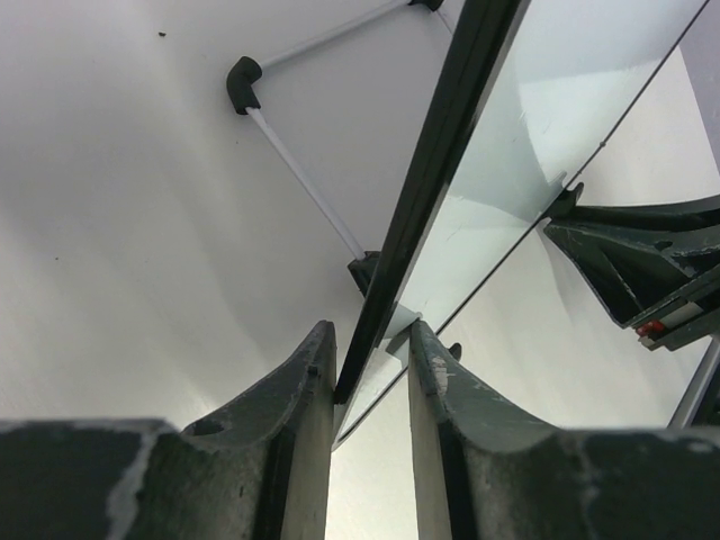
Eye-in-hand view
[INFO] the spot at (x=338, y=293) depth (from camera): 232 millimeters.
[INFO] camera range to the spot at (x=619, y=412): 369 millimeters.
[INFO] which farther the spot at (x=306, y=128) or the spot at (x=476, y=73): The spot at (x=306, y=128).
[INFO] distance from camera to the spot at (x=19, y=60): 169 millimeters.
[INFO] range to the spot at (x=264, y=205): 215 millimeters.
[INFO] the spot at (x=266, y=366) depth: 207 millimeters.
